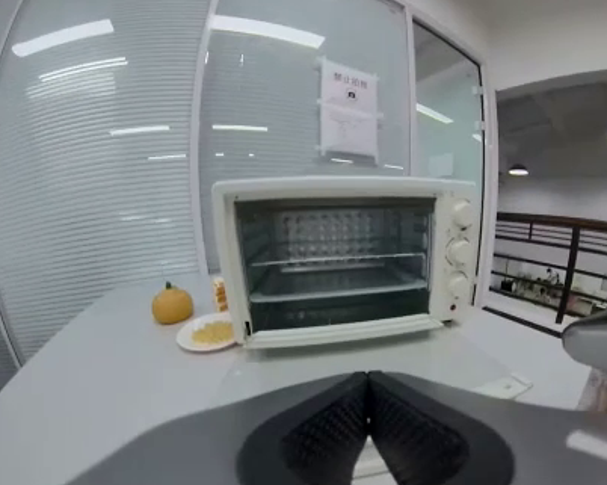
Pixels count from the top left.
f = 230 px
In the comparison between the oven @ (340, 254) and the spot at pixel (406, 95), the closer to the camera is the oven @ (340, 254).
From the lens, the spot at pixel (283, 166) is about 39 in away.
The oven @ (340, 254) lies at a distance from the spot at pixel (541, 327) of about 74 in.
